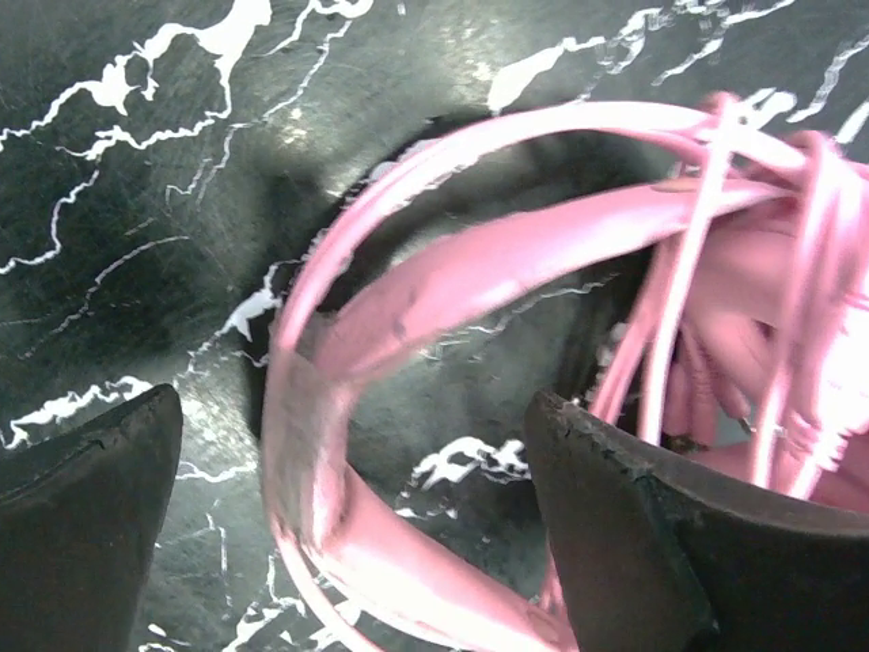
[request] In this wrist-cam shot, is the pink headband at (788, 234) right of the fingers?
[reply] yes
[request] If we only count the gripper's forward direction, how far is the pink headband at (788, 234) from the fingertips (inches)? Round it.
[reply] 1 inch
